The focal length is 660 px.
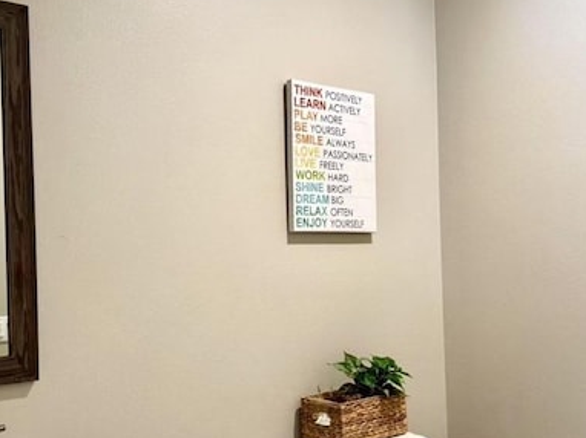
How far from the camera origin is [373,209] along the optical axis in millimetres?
2214

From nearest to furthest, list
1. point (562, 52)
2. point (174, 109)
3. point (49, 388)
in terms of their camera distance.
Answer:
point (49, 388) < point (174, 109) < point (562, 52)

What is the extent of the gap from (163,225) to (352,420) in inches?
30.2

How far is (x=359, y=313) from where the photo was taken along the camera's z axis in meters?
2.18

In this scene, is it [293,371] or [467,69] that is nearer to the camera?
[293,371]

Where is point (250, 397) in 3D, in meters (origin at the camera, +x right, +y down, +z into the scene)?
(-0.12, 0.52, 1.88)

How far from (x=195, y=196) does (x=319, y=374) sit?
700 mm

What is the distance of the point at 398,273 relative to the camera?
2302 mm

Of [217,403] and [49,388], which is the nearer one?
[49,388]

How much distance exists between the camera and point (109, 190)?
1644 millimetres

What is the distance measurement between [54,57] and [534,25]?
1.49 metres

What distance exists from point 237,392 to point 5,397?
2.11ft

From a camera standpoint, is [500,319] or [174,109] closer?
[174,109]

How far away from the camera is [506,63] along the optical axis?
2263mm

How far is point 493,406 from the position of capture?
2.25 metres

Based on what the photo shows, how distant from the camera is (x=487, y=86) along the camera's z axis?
91.2 inches

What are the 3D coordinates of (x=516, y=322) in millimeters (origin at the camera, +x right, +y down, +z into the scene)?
(731, 342, 2193)

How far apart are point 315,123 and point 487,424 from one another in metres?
1.19

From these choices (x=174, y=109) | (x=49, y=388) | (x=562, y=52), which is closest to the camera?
(x=49, y=388)

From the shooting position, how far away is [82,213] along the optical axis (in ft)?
5.23

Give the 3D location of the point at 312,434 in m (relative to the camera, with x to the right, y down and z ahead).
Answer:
(0.06, 0.64, 1.93)

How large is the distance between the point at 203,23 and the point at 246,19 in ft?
0.51

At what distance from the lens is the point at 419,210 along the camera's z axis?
7.84ft
